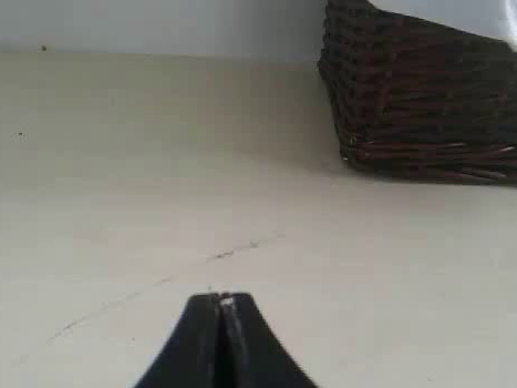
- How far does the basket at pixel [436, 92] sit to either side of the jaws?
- Right by 17.1 cm
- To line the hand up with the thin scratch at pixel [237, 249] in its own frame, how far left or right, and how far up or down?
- Right by 1.6 cm, then down by 10.7 cm
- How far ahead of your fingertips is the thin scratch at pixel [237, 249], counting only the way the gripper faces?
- 25.1 cm
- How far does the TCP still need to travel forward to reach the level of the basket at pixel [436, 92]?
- 32.0 cm
